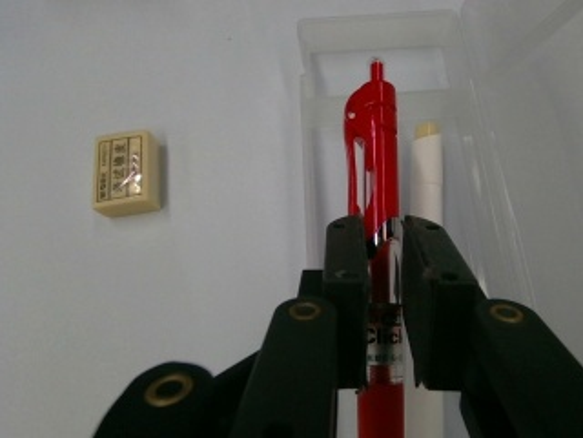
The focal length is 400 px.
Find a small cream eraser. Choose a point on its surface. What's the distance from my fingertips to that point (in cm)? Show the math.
Where the fingertips would meet: at (373, 242), depth ≈ 11.2 cm
Small cream eraser: at (126, 172), depth ≈ 15.8 cm
Forward = object depth - fingertip depth = 15.8 - 11.2 = 4.6 cm
Right of the fingertips ≈ -9.5 cm
Down from the fingertips ≈ -2.5 cm
Straight-line distance = sqrt(forward^2 + right^2 + down^2) = sqrt(4.6^2 + (-9.5)^2 + (-2.5)^2) = 10.8 cm
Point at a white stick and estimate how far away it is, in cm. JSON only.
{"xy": [427, 183], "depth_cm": 15.8}
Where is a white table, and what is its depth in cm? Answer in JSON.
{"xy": [48, 320], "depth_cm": 15.2}
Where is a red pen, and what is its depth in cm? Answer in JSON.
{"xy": [372, 156], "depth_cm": 9.4}
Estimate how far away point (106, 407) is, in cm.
14.2
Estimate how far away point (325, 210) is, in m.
0.166
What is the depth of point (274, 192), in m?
0.169
